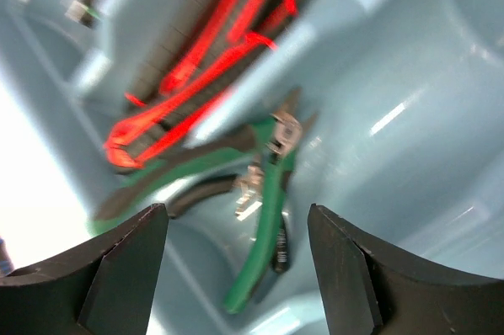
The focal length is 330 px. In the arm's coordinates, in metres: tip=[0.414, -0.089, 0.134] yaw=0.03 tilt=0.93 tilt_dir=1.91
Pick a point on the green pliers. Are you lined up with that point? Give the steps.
Green pliers: pixel (281, 132)
Where the gripper would land if lowered vertically: (288, 196)
Error right in the image: about 0.000 m
Error up in the image: about 0.044 m
Image right, in the arm's axes = (cos(yaw), sin(yaw)) = (cos(0.03), sin(0.03)) = (1.000, 0.030)
Image up, in the arm's axes = (-sin(yaw), cos(yaw)) = (-0.030, 1.000)
Move = error right * image right + error up * image up = 0.000 * (1.000, 0.030) + 0.044 * (-0.030, 1.000) = (-0.001, 0.044) m
Goal = tip + move = (0.414, -0.089) + (-0.001, 0.044) = (0.413, -0.045) m
Distance to move = sqrt((-0.001)^2 + 0.044^2) = 0.044 m
Lined up (within 0.02 m)? 0.044 >= 0.02, so no
